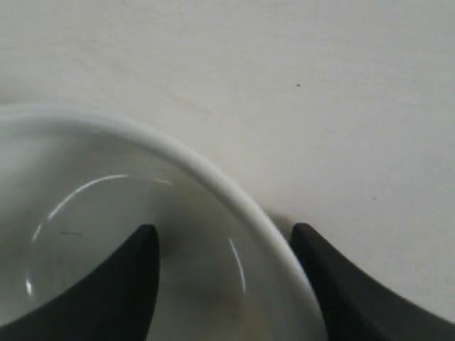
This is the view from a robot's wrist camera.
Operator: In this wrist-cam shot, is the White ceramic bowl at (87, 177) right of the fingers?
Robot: no
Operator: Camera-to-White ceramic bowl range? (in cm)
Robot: Looks like 12.4 cm.
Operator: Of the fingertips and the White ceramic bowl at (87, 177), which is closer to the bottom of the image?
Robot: The fingertips are nearer the bottom of the image than the White ceramic bowl at (87, 177).
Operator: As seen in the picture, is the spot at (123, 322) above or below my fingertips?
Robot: The spot at (123, 322) appears below the fingertips in the picture.
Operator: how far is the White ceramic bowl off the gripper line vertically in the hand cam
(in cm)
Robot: Looks like 2.2 cm up.
